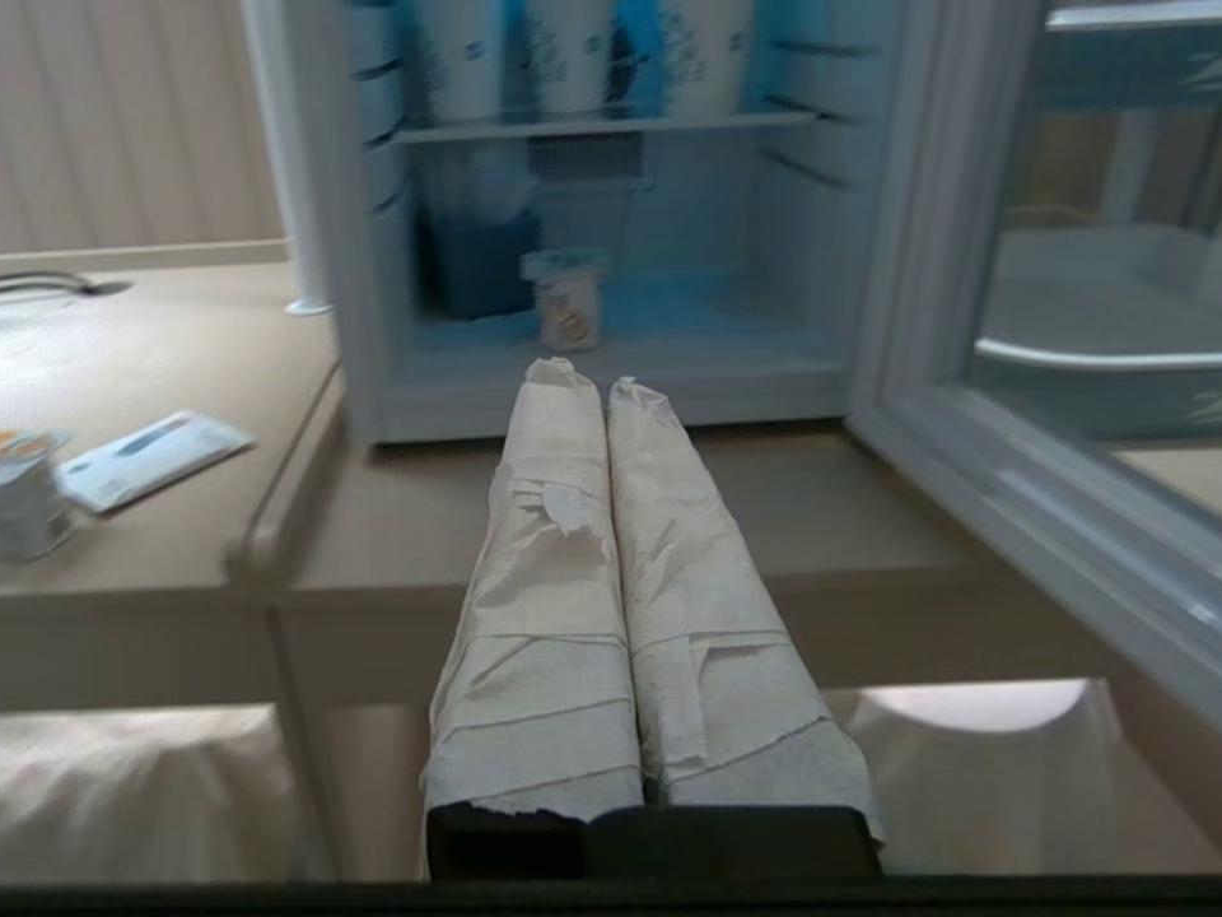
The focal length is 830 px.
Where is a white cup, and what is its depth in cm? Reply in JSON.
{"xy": [466, 42], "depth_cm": 58.7}
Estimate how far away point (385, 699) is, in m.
0.520
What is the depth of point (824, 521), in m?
0.503
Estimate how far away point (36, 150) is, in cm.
101.4
